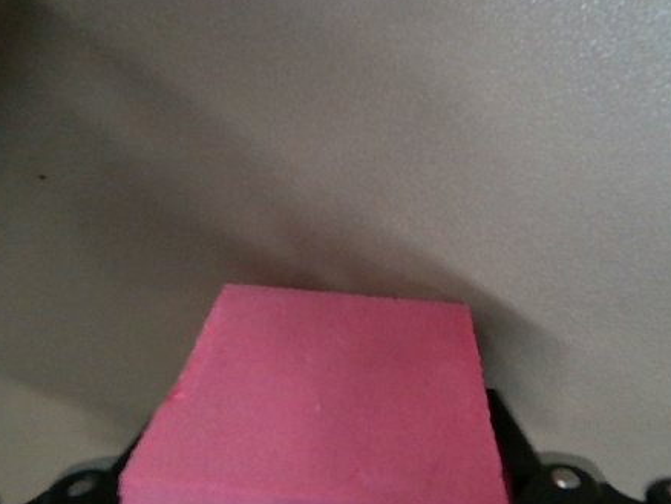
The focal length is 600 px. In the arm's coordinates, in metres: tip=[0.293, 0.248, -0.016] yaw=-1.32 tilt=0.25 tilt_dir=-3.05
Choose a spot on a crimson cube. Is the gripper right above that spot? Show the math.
Crimson cube: pixel (319, 426)
Going straight down, the gripper lands at: (338, 405)
Offset right in the picture ≈ 0.002 m
Offset up in the picture ≈ 0.042 m, ignoring height (the point only appears below the landing spot because of the viewpoint)
Picture right, in the arm's axes = (cos(yaw), sin(yaw)) = (cos(-1.32), sin(-1.32)) = (0.248, -0.969)
Picture up, in the arm's axes = (-sin(yaw), cos(yaw)) = (0.969, 0.248)
Move = offset right * picture right + offset up * picture up = 0.002 * (0.248, -0.969) + 0.042 * (0.969, 0.248) = (0.041, 0.008) m
New position = tip + move = (0.293, 0.248) + (0.041, 0.008) = (0.334, 0.256) m
Length of the move = sqrt(0.041^2 + 0.008^2) = 0.042 m
Lined up (within 0.02 m)? 0.042 >= 0.02, so no
